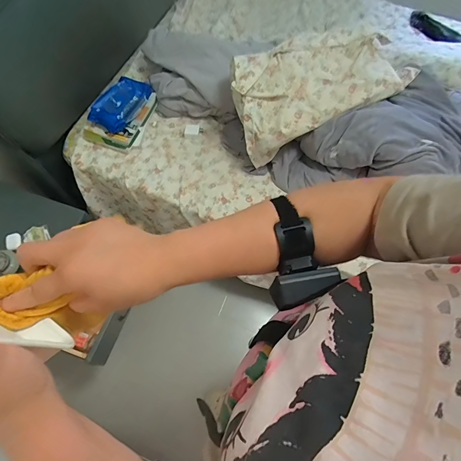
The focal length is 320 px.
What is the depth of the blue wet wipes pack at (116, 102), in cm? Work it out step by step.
Edges: (143, 82), (108, 132)
True size ≈ 22.4 cm
Size in the image = √((143 − 108)² + (132 − 82)²) = 61 px
Distance = focal length × true size / size in the image = 320 × 22.4 / 61 = 117.5 cm
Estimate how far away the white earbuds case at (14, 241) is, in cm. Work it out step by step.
Edges: (13, 233), (13, 250)
True size ≈ 5.5 cm
Size in the image = 250 − 233 = 17 px
Distance = focal length × true size / size in the image = 320 × 5.5 / 17 = 103.5 cm
